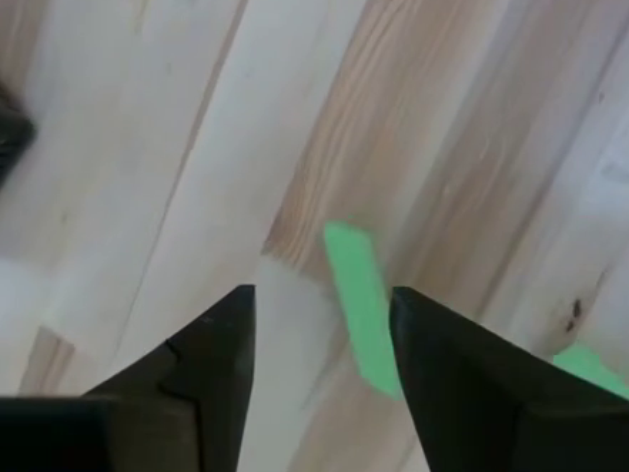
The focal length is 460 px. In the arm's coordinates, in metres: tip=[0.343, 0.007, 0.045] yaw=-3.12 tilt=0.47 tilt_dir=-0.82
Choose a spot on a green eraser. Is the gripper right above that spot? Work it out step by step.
Green eraser: pixel (360, 290)
Going straight down, the gripper lands at: (361, 276)
Gap right in the picture ≈ -0.001 m
Gap up in the picture ≈ -0.005 m
Picture right, in the arm's axes = (cos(yaw), sin(yaw)) = (cos(-3.12), sin(-3.12)) = (-1.000, -0.022)
Picture up, in the arm's axes = (-sin(yaw), cos(yaw)) = (0.022, -1.000)
Move = gap right * picture right + gap up * picture up = -0.001 * (-1.000, -0.022) + (-0.005) * (0.022, -1.000) = (0.001, 0.005) m
Target = tip + move = (0.343, 0.007) + (0.001, 0.005) = (0.344, 0.012) m
Distance to move = sqrt(0.001^2 + 0.005^2) = 0.005 m
Lined up (within 0.02 m)? 0.005 < 0.02, so yes
